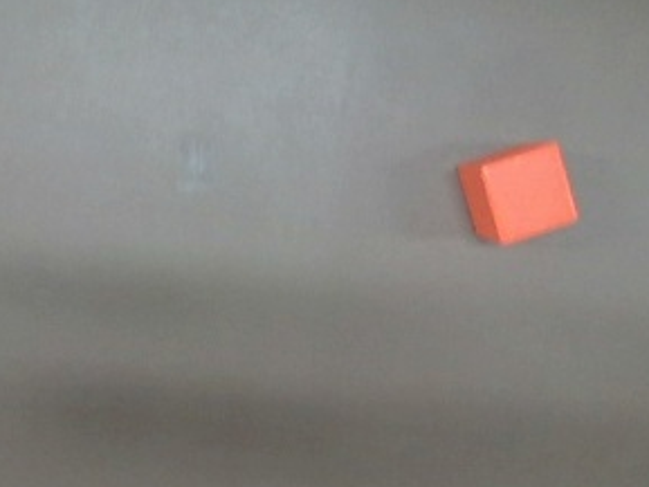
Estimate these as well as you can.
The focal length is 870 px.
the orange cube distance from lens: 52 cm
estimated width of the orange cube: 6 cm
